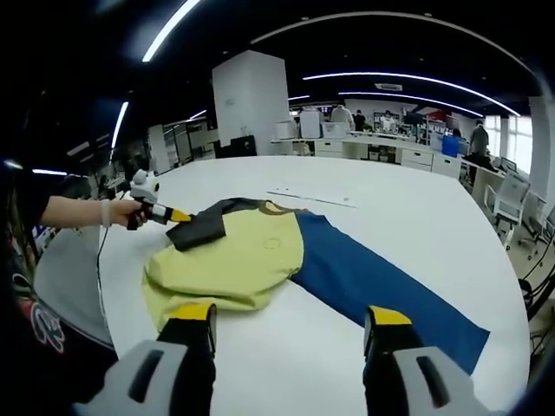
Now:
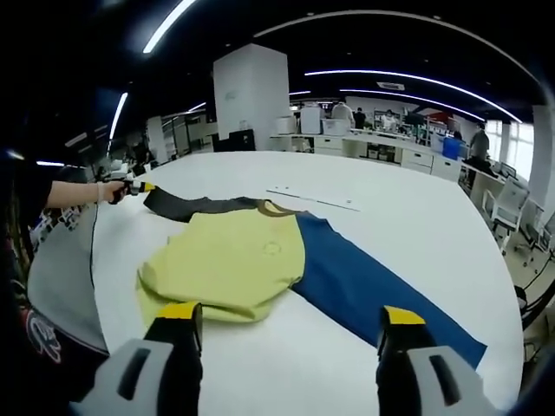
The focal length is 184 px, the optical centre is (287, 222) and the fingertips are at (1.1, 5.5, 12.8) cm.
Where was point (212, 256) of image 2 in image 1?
[216, 252]
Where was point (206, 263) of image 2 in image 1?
[210, 257]
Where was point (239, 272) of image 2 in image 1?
[241, 265]
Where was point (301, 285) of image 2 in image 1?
[299, 276]
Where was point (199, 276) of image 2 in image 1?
[202, 270]
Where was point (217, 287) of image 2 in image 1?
[219, 278]
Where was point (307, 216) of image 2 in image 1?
[306, 213]
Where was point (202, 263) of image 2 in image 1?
[206, 257]
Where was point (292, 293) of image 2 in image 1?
[291, 283]
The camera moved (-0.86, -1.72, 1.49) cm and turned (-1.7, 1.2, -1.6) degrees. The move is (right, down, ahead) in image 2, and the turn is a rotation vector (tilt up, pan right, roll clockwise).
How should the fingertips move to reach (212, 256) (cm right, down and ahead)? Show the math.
Same point in image 1: (216, 252)
Lens distortion: too large to triangulate
Depth by eye: about 29.1 cm
Right of the camera: about -12.7 cm
Down from the camera: about 5.9 cm
Offset = (right, down, depth) - fingertips = (-12.7, 5.9, 29.1) - (1.1, 5.5, 12.8) = (-13.8, 0.4, 16.3) cm
If I closed now, would that point be between the fingertips? no
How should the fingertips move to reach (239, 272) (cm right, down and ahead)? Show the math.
Same point in image 1: (241, 265)
Lens distortion: small
With the camera's turn undone = (241, 265) rotated by (1.7, -1.2, 1.6) degrees = (236, 258)
Shift in y = 258 - 272 = -14 px
Pixels from centre = 258 - 222 = 36 px
Depth = (focal length * move down - pixels from centre * move ahead) / shift = (184 * (-1.72) - 36 * 1.49) / (-14) = (-316.48 - 53.64) / (-14) = -370.12 / (-14) = 26.4 cm
Right of the camera: about -7.2 cm
Down from the camera: about 7.6 cm
Offset = (right, down, depth) - fingertips = (-7.2, 7.6, 26.4) - (1.1, 5.5, 12.8) = (-8.3, 2.1, 13.6) cm
If I closed now, would that point be between the fingertips? no
